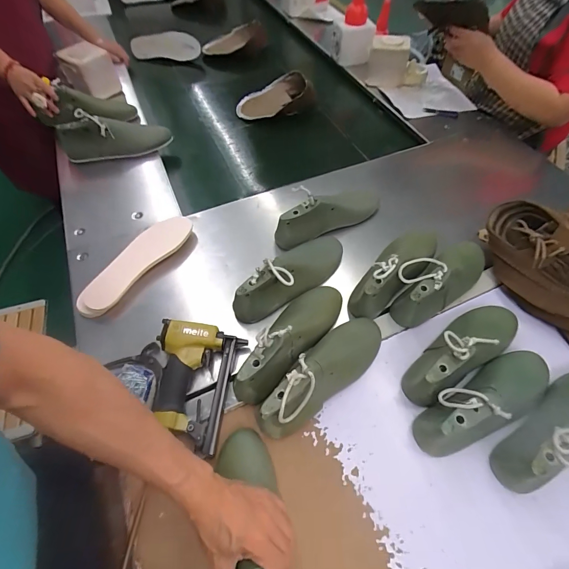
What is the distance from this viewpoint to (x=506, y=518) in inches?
17.83

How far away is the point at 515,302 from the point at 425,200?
1.635ft

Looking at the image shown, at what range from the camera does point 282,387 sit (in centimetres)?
46.9

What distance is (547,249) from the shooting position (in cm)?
57.9

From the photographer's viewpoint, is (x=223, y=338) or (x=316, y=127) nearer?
(x=223, y=338)

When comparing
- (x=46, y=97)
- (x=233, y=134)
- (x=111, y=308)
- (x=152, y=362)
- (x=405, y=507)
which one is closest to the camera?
(x=405, y=507)

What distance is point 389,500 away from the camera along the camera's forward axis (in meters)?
0.464

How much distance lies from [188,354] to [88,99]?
0.774m

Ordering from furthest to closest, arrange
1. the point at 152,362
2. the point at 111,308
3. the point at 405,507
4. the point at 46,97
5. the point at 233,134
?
the point at 233,134, the point at 46,97, the point at 111,308, the point at 152,362, the point at 405,507

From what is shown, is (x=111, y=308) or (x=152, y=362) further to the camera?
(x=111, y=308)

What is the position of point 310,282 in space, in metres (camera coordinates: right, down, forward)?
(0.050, -0.005, 0.626)

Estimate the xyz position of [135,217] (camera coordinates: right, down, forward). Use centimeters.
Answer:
(-32.8, -14.9, 73.3)

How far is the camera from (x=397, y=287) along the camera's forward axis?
24.19 inches

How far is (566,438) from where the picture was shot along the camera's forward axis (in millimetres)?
429

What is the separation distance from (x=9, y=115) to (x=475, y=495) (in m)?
1.331

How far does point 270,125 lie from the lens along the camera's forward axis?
0.977 meters

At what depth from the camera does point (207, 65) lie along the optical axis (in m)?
1.090

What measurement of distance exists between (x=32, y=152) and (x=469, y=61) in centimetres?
127.3

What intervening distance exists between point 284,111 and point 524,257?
0.742m

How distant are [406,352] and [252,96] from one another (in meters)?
0.888

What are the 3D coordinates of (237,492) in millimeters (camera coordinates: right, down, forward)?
(-54, 240, 390)

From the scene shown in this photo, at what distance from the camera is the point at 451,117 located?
3.168ft

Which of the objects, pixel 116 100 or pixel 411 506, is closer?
pixel 411 506
